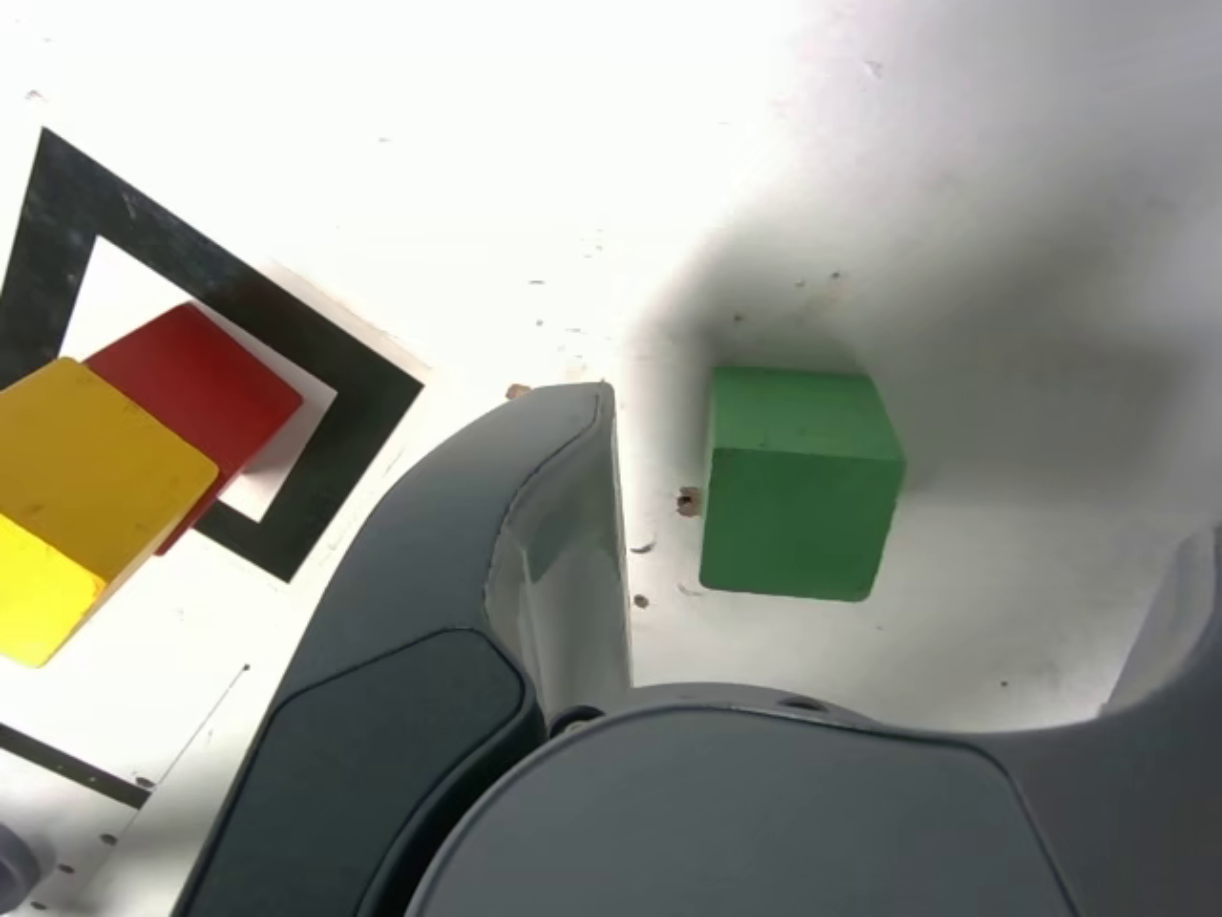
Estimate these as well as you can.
[INFO] true distance the green cube near (799,482) to the yellow cube near (86,490): 14.5cm
[INFO] the green cube near (799,482) real width: 4.0cm
